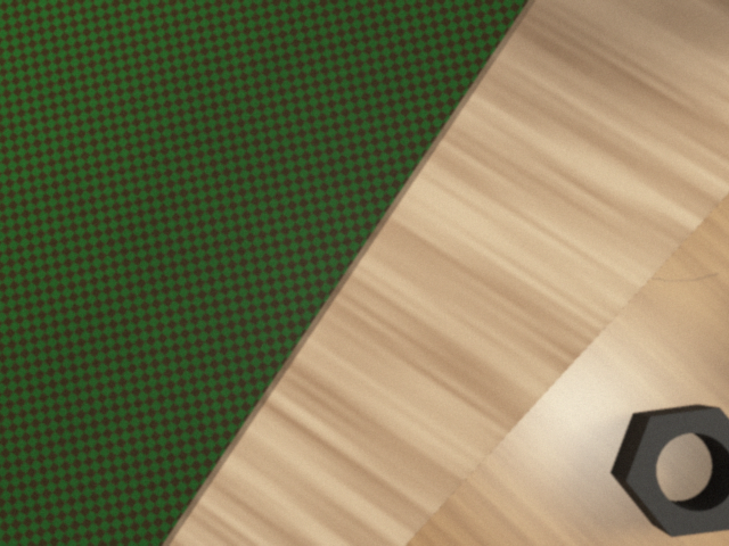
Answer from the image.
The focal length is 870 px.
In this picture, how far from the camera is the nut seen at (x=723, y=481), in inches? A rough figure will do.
Roughly 10 inches from the viewpoint.

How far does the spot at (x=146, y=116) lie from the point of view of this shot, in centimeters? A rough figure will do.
Approximately 98 centimeters.

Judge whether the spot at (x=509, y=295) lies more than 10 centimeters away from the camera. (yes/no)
Yes.

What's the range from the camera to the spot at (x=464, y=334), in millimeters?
Looks like 260 millimeters.

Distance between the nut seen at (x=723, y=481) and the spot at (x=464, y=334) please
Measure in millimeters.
Looks like 81 millimeters.

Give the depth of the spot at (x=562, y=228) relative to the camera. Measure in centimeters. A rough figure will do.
The camera is 26 centimeters from the spot at (x=562, y=228).

